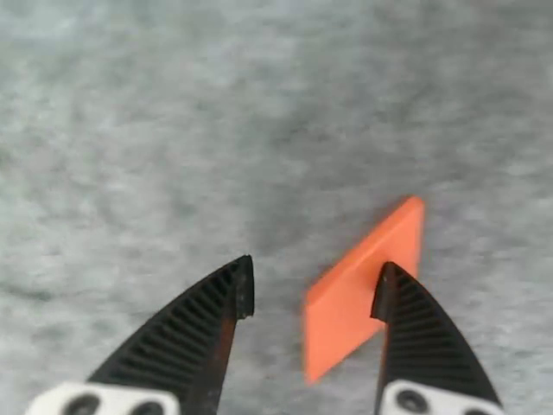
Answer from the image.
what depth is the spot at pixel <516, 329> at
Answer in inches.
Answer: 4.9 in
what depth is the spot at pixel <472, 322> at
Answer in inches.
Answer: 4.9 in
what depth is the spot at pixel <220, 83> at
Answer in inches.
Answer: 3.7 in
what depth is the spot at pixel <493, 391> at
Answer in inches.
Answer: 3.0 in
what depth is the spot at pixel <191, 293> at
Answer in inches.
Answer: 4.0 in
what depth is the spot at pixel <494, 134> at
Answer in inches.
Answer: 3.8 in
